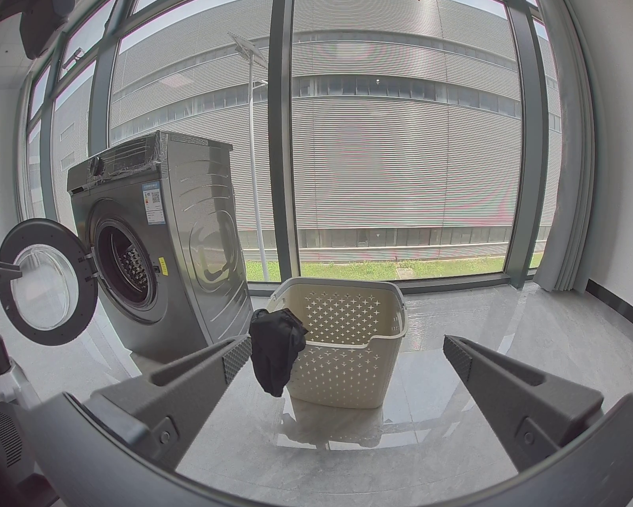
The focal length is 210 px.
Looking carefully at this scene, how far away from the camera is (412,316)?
968 mm

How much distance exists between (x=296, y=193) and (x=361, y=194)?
1.085 ft

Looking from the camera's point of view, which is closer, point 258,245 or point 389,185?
point 389,185

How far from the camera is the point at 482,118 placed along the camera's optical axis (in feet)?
2.490

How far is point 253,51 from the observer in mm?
758

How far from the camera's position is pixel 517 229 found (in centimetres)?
95.2

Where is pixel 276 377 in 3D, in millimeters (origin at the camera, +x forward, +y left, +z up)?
(480, 105, -312)

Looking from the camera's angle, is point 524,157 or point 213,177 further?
point 524,157

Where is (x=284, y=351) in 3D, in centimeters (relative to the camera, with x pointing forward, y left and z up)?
(46.9, 7.8, -23.3)

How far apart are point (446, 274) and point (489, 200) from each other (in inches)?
21.14

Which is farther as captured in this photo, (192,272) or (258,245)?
(258,245)

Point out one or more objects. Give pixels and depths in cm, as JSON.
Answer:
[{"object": "laundry basket", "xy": [349, 349], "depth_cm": 46.3}]

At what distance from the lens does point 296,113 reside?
0.877 metres

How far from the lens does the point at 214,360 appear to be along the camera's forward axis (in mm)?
76

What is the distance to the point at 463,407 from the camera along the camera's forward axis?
1.587 ft

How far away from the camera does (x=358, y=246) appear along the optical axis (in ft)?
3.717

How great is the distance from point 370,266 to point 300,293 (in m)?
0.584

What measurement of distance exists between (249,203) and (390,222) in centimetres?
77.4
